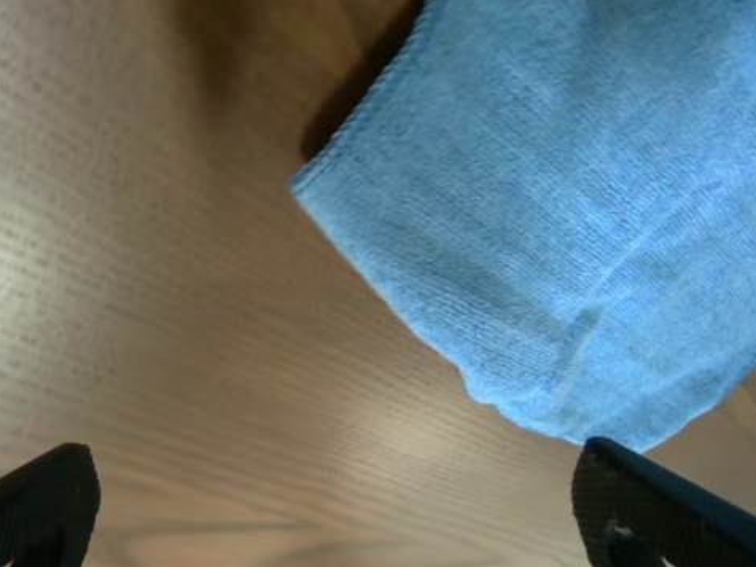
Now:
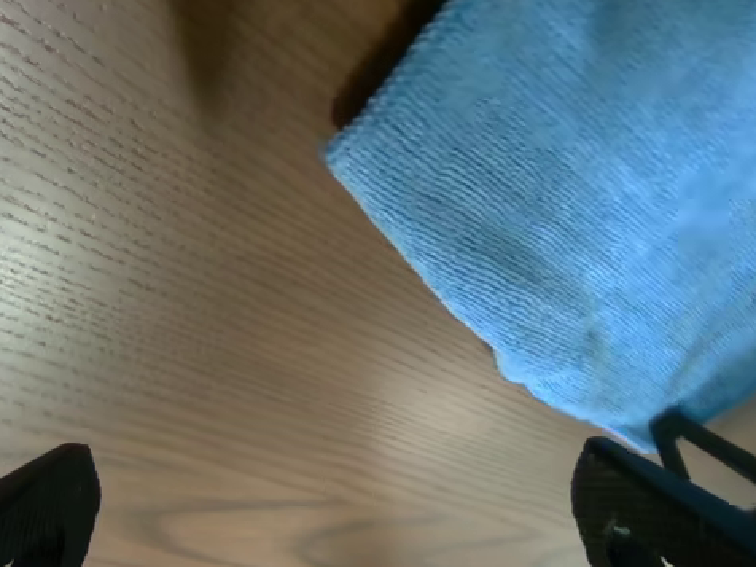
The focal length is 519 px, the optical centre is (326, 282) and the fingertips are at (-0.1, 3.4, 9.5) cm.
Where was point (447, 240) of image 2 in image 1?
[410, 265]
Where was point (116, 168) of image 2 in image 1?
[97, 198]
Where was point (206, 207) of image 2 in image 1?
[181, 237]
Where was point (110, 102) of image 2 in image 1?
[93, 138]
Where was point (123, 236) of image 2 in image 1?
[100, 262]
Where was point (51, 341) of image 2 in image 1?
[25, 362]
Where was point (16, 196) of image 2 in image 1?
out of view
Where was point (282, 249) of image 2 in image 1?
[254, 277]
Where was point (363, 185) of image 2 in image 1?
[329, 214]
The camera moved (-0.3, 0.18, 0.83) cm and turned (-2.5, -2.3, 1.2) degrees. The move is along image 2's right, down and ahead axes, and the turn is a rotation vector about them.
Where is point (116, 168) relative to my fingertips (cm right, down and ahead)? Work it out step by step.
Match in image 1: (97, 198)
Lens distortion: small, but the parallax is too slight for a reliable depth
Depth by eye ≈ 13.4 cm
Right of the camera = (x - centre x) × depth / focal length = (116 - 326) × 13.4 / 519 = -5.4 cm
Down from the camera = (y - centre y) × depth / focal length = (168 - 282) × 13.4 / 519 = -2.9 cm
From the fingertips = (right, down, depth) - fingertips = (-5.4, -2.9, 13.4) - (-0.1, 3.4, 9.5) = (-5.3, -6.3, 3.9) cm
Between the fingers? no
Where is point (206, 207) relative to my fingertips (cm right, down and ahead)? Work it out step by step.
Match in image 1: (181, 237)
Lens distortion: small
Corrected for the turn = (181, 237) rotated by (2.5, 2.3, -1.2) degrees = (201, 217)
Shift in y = 217 - 207 = 10 px
Pixels from centre = 217 - 282 = -65 px
Depth = (focal length × move down - pixels from centre × move ahead) / shift = (519 × 0.18 - (-65) × 0.83) / 10 = (93.42 - (-53.95)) / 10 = 147.37 / 10 = 14.7 cm
Right of the camera = (x - centre x) × depth / focal length = (206 - 326) × 14.7 / 519 = -3.4 cm
Down from the camera = (y - centre y) × depth / focal length = (207 - 282) × 14.7 / 519 = -2.1 cm
From the fingertips = (right, down, depth) - fingertips = (-3.4, -2.1, 14.7) - (-0.1, 3.4, 9.5) = (-3.3, -5.5, 5.2) cm
Between the fingers? no
